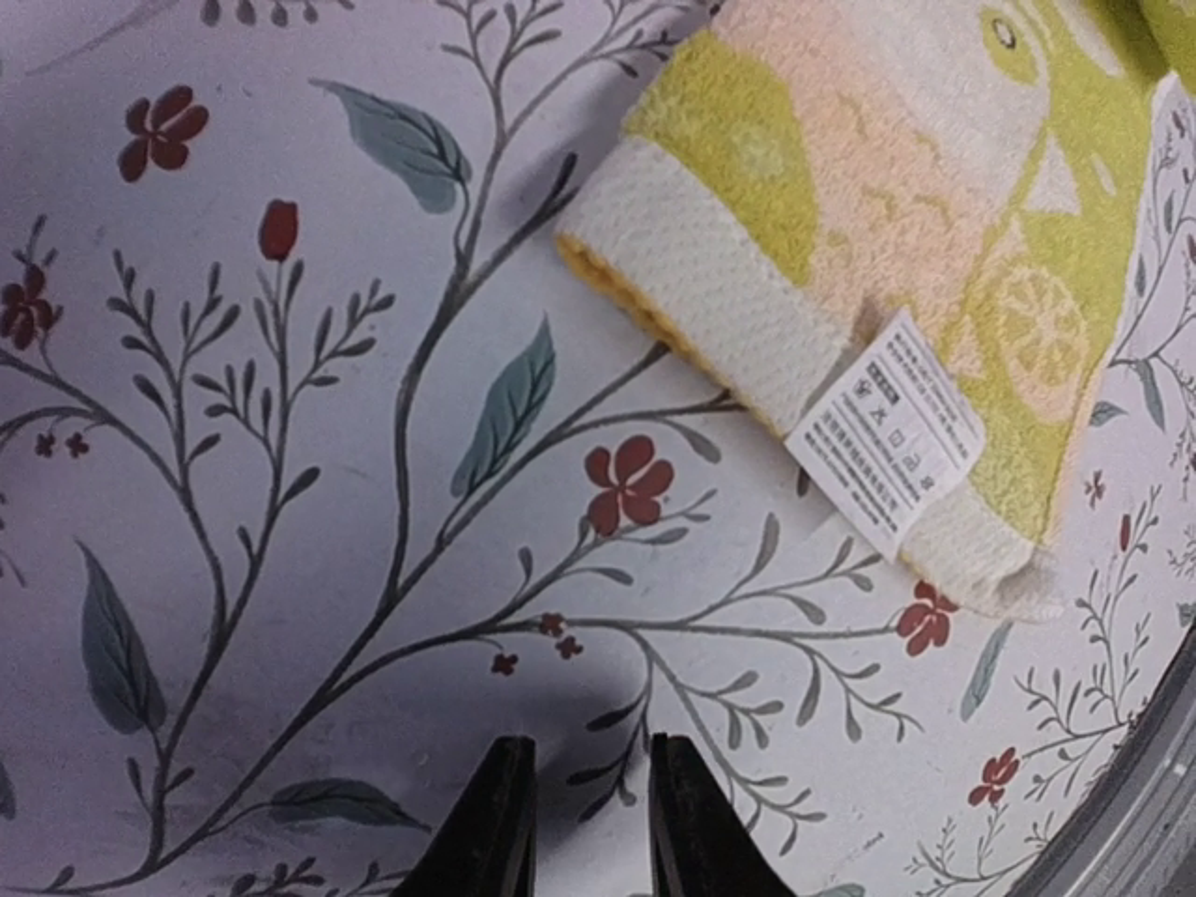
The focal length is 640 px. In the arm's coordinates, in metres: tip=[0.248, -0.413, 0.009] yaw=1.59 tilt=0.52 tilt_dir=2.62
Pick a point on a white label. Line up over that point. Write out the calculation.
White label: at (882, 436)
Going straight down, the gripper lands at: (586, 749)
Gap right in the image: about 0.045 m
Gap up in the image: about 0.052 m
Image right, in the arm's axes = (cos(yaw), sin(yaw)) = (cos(1.59), sin(1.59)) = (-0.019, 1.000)
Image up, in the arm's axes = (-sin(yaw), cos(yaw)) = (-1.000, -0.019)
Move = gap right * image right + gap up * image up = 0.045 * (-0.019, 1.000) + 0.052 * (-1.000, -0.019) = (-0.053, 0.044) m
Target = tip + move = (0.248, -0.413) + (-0.053, 0.044) = (0.195, -0.369) m
Length of the move = sqrt((-0.053)^2 + 0.044^2) = 0.069 m
Lined up already (within 0.02 m)? 0.069 >= 0.02, so no
